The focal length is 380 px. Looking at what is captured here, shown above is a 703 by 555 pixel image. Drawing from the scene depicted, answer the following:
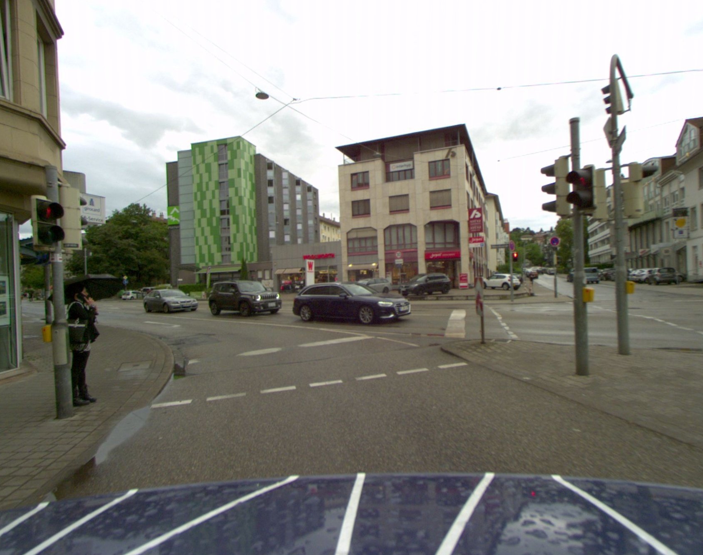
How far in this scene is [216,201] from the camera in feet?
182

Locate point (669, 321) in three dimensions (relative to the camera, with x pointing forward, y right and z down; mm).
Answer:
(11164, 9602, 1329)

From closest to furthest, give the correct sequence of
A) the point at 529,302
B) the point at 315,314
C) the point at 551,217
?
the point at 551,217 < the point at 315,314 < the point at 529,302

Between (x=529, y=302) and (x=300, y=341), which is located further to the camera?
(x=529, y=302)

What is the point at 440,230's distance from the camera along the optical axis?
39553 millimetres

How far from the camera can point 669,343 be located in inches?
313

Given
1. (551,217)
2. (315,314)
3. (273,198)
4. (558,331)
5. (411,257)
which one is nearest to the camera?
(551,217)

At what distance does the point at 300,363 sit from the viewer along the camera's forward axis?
25.6ft

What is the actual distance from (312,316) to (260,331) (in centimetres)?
193

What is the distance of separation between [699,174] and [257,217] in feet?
168

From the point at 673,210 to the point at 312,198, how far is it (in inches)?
2167

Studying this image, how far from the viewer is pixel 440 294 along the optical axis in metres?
29.8

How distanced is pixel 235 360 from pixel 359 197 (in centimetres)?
3460

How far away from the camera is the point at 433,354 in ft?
26.2

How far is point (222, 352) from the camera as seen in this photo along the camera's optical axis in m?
9.52

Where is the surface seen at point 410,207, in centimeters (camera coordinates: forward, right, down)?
(3905, 619, -714)

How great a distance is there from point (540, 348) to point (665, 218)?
48.3 m

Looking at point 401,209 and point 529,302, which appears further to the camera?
point 401,209

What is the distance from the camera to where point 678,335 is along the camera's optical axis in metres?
8.72

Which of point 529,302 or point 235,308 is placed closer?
point 235,308

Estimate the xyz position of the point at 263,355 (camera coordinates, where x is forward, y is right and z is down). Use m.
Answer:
(8.88, -2.02, 1.82)

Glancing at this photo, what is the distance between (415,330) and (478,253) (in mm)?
37293

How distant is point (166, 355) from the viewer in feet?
30.2
